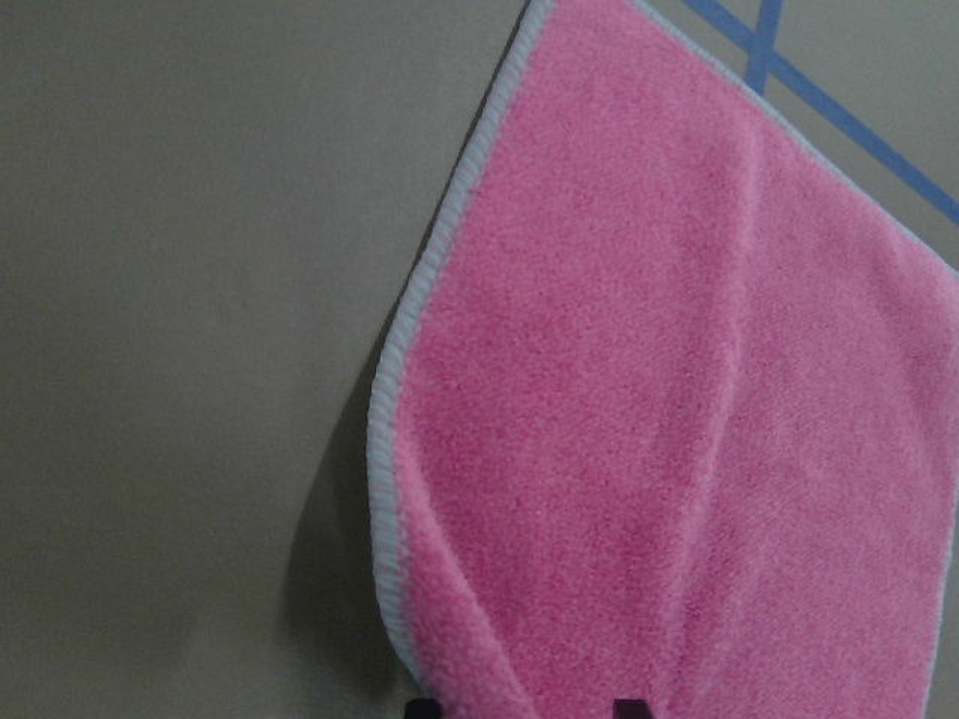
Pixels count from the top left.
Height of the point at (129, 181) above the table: 0.0 cm
